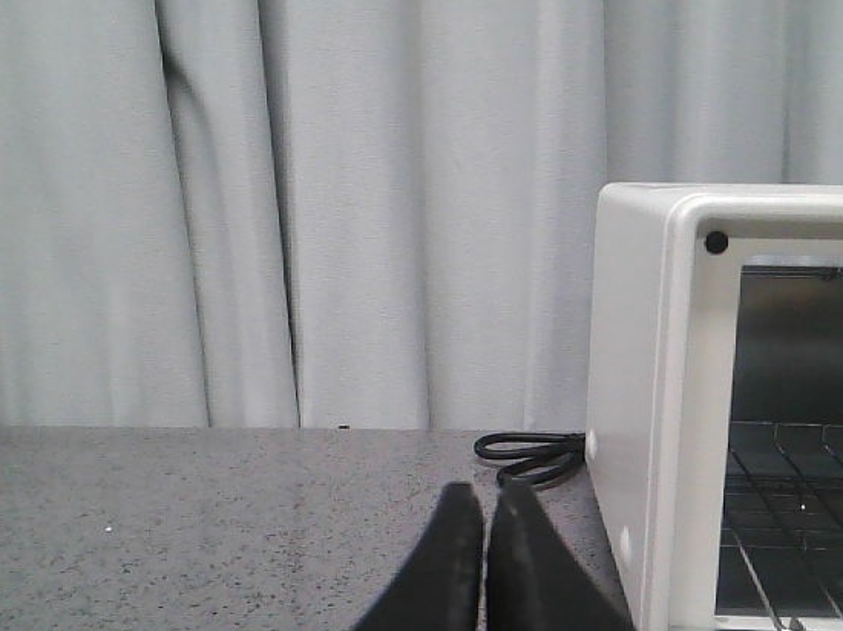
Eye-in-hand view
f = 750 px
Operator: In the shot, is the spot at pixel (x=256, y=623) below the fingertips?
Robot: yes
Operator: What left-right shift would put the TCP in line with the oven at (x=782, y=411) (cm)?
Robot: 16.9 centimeters right
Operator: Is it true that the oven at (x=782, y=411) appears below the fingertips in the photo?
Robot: no
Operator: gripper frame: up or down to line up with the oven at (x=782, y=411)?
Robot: down
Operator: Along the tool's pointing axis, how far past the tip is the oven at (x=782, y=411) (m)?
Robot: 0.282 meters
